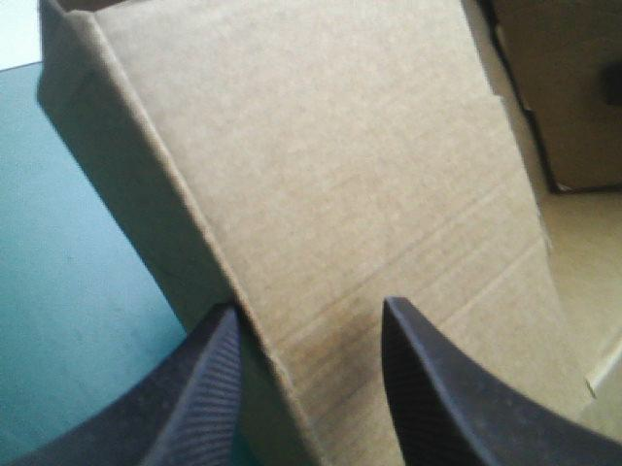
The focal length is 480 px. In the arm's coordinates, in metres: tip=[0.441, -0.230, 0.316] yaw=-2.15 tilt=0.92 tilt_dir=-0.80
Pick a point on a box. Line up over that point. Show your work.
Box: at (305, 160)
Spot straight below the gripper: (309, 339)
Gap right in the image ≈ -0.005 m
Gap up in the image ≈ 0.041 m
Image right, in the arm's axes = (cos(yaw), sin(yaw)) = (cos(-2.15), sin(-2.15)) = (-0.547, -0.837)
Image up, in the arm's axes = (-sin(yaw), cos(yaw)) = (0.837, -0.547)
Move = gap right × image right + gap up × image up = -0.005 × (-0.547, -0.837) + 0.041 × (0.837, -0.547) = (0.037, -0.018) m
Goal = tip + move = (0.441, -0.230) + (0.037, -0.018) = (0.478, -0.248) m
Distance to move = √(0.037² + (-0.018)²) = 0.041 m
Lined up before moving (within 0.02 m)? 0.041 ≥ 0.02, so no
